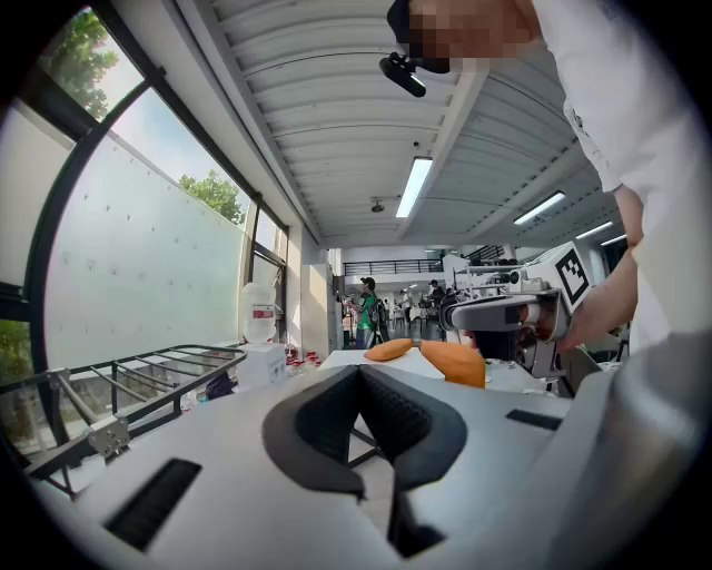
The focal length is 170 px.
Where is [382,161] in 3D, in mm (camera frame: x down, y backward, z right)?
(-1604, -1878, 334)

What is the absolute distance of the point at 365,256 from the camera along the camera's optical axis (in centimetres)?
467.7

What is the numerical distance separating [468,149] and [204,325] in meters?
3.394

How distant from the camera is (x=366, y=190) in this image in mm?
2441

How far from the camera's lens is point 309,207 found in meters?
2.766

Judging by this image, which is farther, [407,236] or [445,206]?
[407,236]

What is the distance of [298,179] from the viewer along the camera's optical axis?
2070 millimetres

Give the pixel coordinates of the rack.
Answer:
[144, 374]

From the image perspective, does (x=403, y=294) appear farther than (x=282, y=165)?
Yes

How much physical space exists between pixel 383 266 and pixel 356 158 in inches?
121.16

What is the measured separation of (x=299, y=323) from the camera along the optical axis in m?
2.436

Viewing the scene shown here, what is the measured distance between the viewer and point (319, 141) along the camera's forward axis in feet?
4.982

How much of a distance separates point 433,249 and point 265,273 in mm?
4269

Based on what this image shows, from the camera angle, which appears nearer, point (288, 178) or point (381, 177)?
point (288, 178)

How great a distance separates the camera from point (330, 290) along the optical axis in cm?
274.0

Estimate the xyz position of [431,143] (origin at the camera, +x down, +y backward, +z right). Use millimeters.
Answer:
(-1695, -1545, 885)

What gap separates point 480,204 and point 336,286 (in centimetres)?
325.4

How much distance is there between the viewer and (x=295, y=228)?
274.1cm
